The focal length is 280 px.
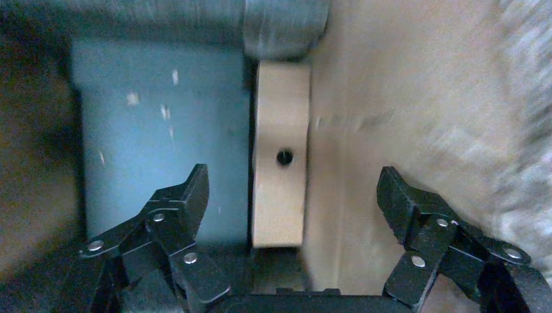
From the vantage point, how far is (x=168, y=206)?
0.11 meters

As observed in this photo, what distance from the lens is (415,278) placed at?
78 millimetres

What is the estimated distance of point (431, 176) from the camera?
0.14m

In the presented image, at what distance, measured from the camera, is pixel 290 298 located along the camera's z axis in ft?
0.23

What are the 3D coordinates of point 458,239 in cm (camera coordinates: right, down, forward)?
(6.6, 2.9, 10.2)

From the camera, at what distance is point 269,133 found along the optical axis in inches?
10.62

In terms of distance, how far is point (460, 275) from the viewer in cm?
9.9

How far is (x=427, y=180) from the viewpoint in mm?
138

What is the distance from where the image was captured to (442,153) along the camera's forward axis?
13.1 cm

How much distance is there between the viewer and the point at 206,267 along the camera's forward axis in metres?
0.08
